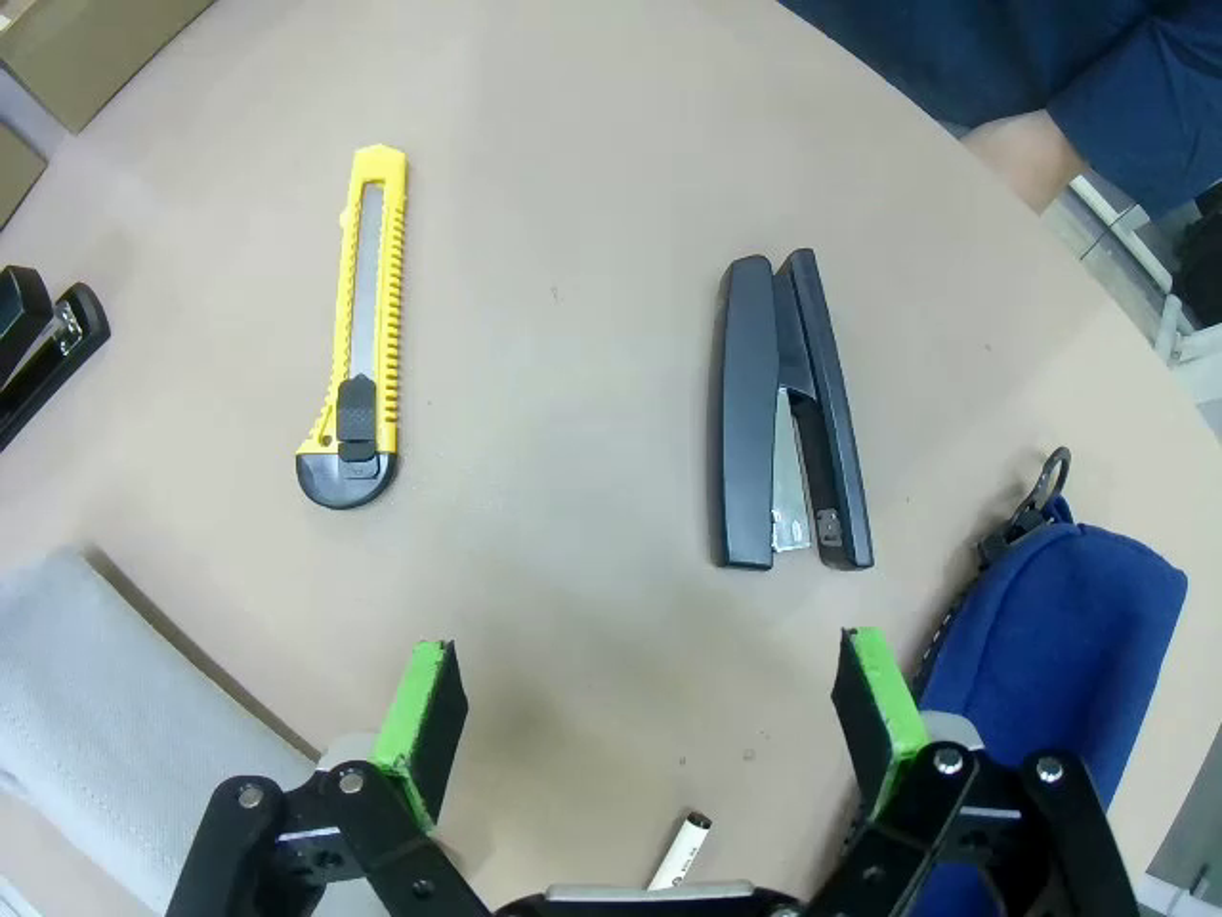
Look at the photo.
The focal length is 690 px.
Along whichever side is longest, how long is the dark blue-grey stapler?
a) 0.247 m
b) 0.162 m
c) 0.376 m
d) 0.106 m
d
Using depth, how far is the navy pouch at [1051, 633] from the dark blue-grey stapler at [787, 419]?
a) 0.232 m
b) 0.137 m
b
